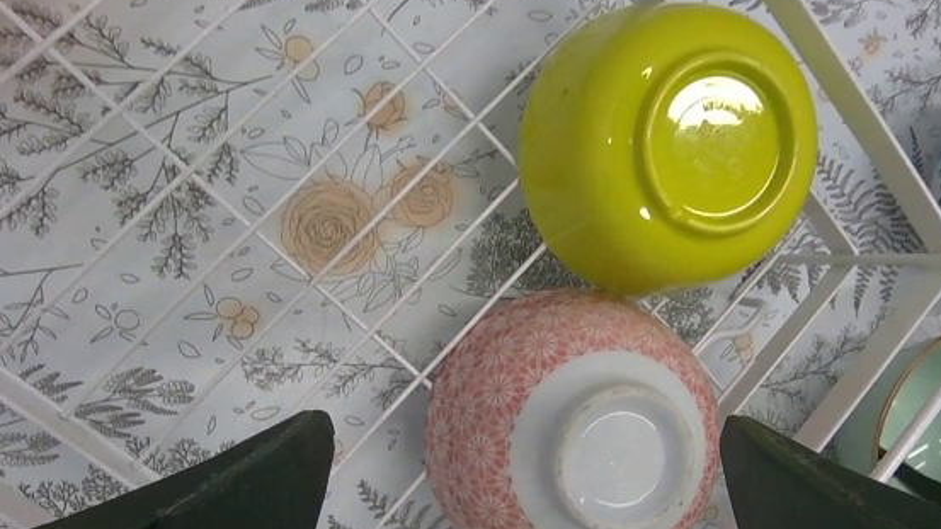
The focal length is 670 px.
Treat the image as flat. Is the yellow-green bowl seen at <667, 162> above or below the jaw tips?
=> above
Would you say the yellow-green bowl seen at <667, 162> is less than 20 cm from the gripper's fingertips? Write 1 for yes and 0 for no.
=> 1
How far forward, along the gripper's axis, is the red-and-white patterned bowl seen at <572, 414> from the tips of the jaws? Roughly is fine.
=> ~4 cm
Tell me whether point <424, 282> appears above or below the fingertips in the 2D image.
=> above
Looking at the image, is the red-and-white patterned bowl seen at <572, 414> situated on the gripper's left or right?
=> right
